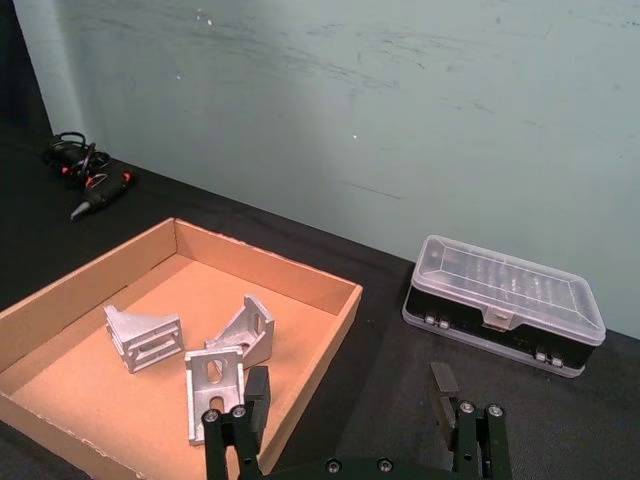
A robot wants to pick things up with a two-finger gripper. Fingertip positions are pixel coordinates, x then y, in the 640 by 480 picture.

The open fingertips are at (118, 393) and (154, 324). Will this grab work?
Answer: Yes

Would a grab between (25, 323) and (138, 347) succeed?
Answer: No

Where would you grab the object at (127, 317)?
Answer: [[86, 333], [197, 361]]

